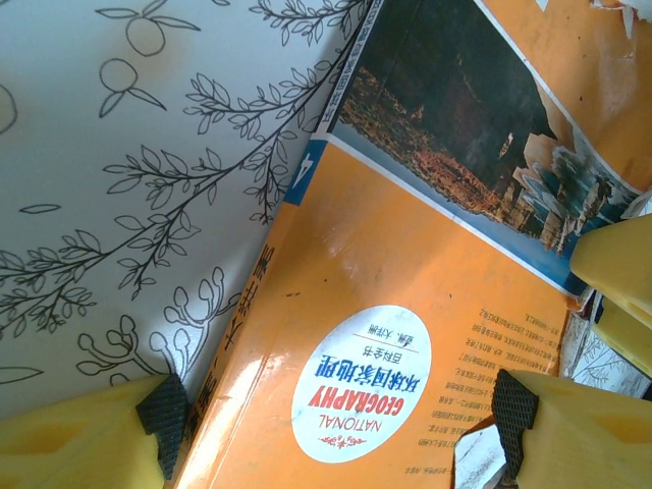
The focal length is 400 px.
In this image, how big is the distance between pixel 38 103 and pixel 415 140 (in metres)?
0.080

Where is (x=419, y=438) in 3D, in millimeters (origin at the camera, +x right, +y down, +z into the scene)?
(30, 65, 133)

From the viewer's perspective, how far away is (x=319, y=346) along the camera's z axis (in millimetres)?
101

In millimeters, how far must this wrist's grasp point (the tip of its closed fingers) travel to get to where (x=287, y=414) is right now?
17

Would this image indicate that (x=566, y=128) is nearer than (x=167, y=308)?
No

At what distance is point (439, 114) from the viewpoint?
0.105m

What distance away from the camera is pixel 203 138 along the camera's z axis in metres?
0.082

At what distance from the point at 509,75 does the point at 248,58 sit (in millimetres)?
78

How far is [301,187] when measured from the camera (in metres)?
0.091

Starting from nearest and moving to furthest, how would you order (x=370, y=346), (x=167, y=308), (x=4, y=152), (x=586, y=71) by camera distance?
1. (x=4, y=152)
2. (x=167, y=308)
3. (x=370, y=346)
4. (x=586, y=71)

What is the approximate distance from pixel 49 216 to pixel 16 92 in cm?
2.1

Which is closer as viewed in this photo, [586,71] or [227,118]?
[227,118]

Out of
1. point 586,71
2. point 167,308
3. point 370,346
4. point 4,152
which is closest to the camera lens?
point 4,152

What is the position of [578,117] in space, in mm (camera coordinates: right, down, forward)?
(89, -45, 140)

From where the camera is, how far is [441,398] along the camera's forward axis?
134mm

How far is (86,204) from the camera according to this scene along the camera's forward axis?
0.074 meters

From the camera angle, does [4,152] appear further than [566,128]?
No

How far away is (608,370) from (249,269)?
0.254 meters

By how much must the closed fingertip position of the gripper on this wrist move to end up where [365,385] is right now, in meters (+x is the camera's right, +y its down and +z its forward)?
(0.008, 0.006, 0.019)

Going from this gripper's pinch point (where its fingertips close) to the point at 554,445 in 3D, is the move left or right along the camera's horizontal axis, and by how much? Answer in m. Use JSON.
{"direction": "right", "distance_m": 0.038}

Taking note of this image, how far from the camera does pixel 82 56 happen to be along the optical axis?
68 mm

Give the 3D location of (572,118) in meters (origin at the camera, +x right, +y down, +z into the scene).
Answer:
(0.085, -0.045, 0.138)

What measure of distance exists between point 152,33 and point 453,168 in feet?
0.263

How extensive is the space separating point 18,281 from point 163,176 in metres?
0.032

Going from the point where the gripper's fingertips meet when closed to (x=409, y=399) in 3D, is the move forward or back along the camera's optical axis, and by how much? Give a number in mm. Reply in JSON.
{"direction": "forward", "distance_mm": 32}

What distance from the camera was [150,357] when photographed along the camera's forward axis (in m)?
0.087

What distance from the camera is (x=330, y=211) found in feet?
0.307
